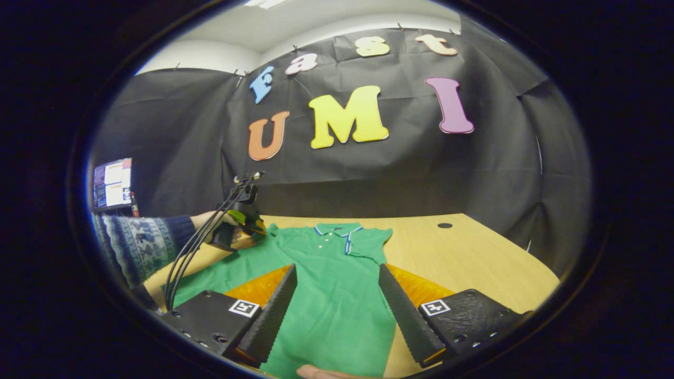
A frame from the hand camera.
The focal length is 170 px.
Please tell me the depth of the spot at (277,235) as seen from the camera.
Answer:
about 52.2 centimetres
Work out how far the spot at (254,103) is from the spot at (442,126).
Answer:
about 110.8 centimetres
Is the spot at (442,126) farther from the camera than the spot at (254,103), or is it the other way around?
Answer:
the spot at (254,103)
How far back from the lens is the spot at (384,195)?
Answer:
about 66.0 centimetres
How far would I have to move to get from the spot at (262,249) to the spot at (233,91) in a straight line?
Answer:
about 137.2 centimetres
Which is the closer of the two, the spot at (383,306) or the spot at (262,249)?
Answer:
the spot at (383,306)
